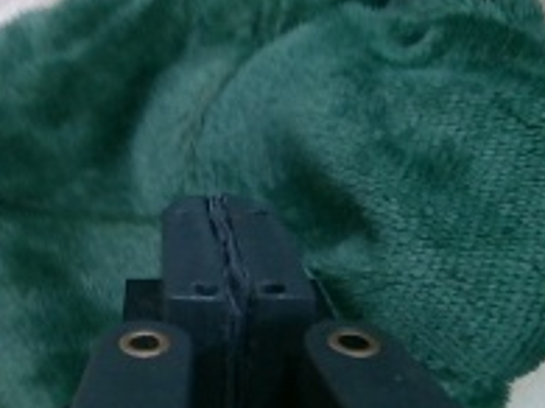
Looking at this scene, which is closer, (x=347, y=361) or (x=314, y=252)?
(x=347, y=361)

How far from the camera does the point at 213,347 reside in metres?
0.079

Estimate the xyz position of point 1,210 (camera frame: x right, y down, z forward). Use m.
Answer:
(-0.048, 0.001, 0.102)

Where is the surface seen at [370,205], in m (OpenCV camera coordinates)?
(0.015, 0.000, 0.099)

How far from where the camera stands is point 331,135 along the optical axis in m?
0.115

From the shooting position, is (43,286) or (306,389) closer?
(306,389)

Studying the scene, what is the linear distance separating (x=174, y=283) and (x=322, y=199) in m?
0.033

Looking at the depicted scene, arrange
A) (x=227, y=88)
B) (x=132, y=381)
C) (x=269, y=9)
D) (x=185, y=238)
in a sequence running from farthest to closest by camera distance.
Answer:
(x=269, y=9) > (x=227, y=88) > (x=185, y=238) > (x=132, y=381)

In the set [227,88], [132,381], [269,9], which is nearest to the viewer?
[132,381]

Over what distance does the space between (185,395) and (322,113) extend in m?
0.077

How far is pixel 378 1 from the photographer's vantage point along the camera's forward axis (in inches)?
5.91

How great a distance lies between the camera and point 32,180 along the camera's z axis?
0.354 feet

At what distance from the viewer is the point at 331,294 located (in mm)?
99

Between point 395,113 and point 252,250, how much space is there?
1.31 inches

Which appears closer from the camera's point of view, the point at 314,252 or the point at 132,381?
the point at 132,381

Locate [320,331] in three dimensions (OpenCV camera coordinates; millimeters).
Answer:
(6, 16, 78)

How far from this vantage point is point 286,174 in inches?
4.34

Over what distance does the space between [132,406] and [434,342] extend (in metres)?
0.052

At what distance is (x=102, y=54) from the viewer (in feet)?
0.409

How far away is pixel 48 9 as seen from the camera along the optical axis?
0.129 meters

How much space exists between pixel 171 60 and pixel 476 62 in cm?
6.7

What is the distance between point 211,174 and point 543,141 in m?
0.056

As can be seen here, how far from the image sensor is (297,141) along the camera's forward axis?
0.390 ft
